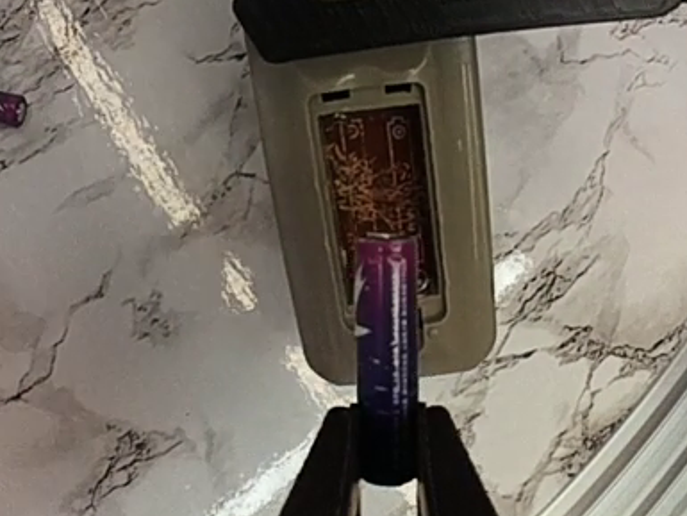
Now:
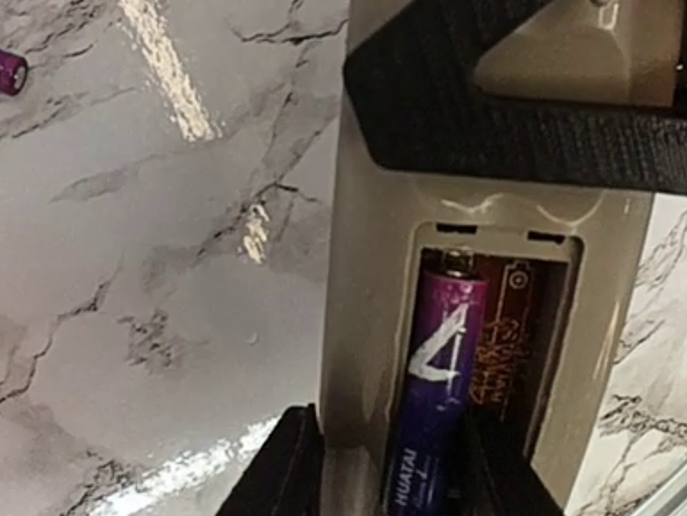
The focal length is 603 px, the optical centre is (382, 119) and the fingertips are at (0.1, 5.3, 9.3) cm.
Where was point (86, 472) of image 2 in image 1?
[108, 445]
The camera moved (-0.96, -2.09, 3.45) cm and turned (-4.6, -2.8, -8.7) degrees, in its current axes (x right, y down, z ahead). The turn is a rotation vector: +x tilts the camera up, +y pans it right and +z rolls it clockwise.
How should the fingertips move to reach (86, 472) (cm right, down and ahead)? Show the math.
Match in image 1: (108, 445)
Lens distortion: too large to triangulate
Estimated depth ≈ 12.9 cm
Right of the camera ≈ -7.9 cm
Down from the camera ≈ 9.4 cm
Offset = (right, down, depth) - fingertips = (-7.9, 9.4, 12.9) - (0.1, 5.3, 9.3) = (-8.0, 4.1, 3.6) cm
Between the fingers? no
